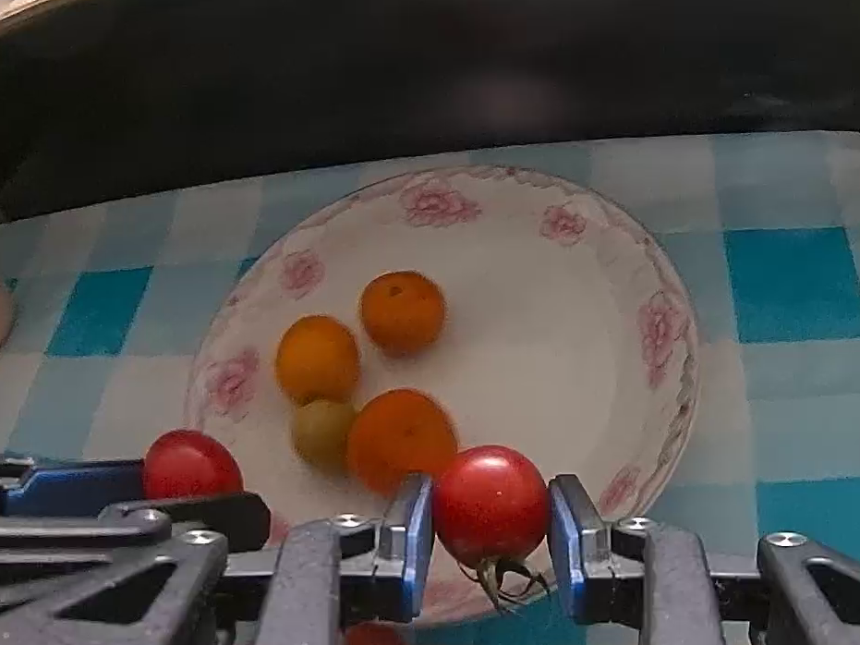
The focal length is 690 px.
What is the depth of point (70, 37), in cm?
26.4
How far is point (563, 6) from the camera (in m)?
0.254
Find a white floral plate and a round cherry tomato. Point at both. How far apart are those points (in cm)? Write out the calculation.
White floral plate: pixel (566, 349), depth ≈ 25.2 cm
Round cherry tomato: pixel (490, 507), depth ≈ 13.1 cm
Difference in the image plane ≈ 4.0 cm
Depth difference = 25.2 - 13.1 = 12.1 cm
Total distance = √(difference in the image plane² + depth difference²) = √(4.0² + 12.1²) = 12.7 cm
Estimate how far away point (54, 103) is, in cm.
30.4
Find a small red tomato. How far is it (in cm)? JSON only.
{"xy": [182, 462], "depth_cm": 17.3}
